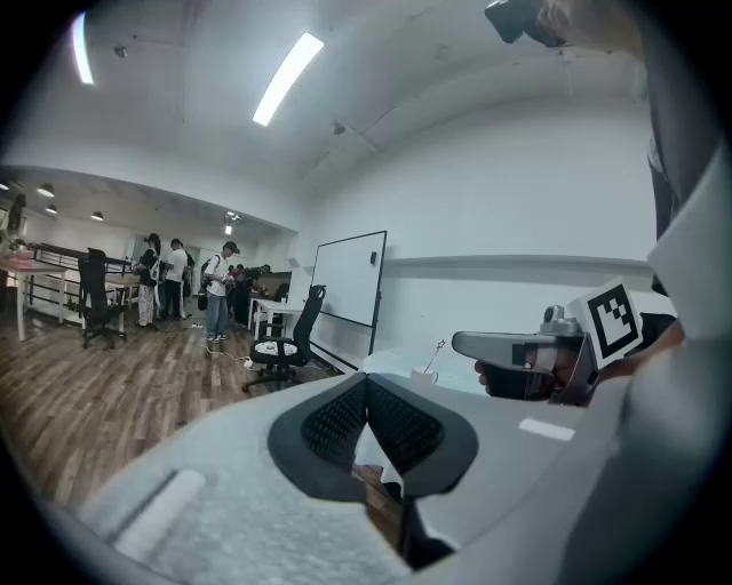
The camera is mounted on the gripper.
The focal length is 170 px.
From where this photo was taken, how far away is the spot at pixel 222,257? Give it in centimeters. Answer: 230.8 centimeters
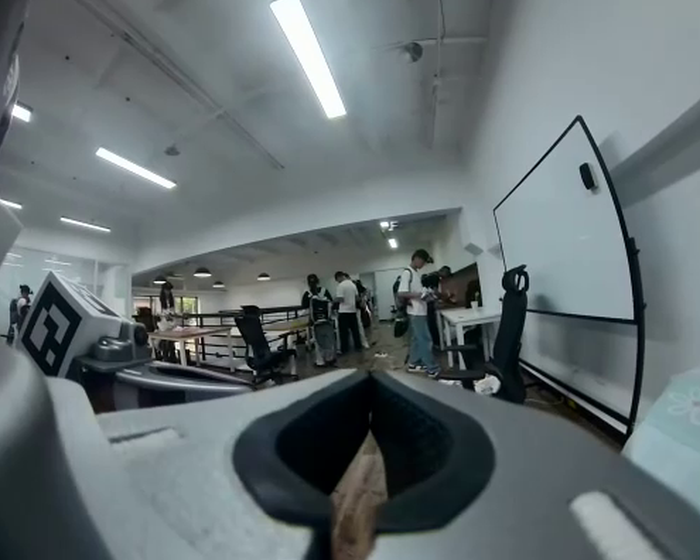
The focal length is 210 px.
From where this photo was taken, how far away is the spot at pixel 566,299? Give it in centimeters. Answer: 85.2 centimeters
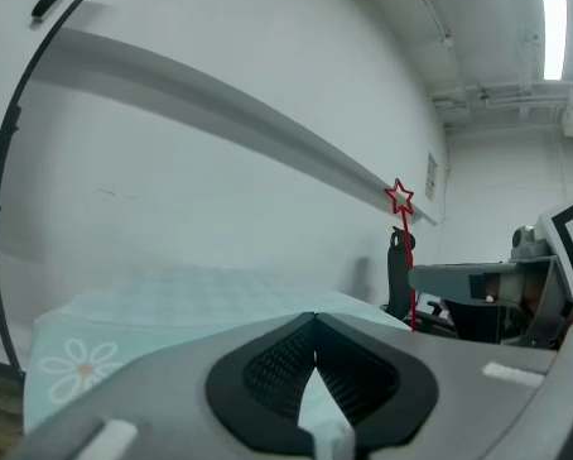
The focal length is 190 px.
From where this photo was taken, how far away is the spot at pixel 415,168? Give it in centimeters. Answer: 170.6 centimeters
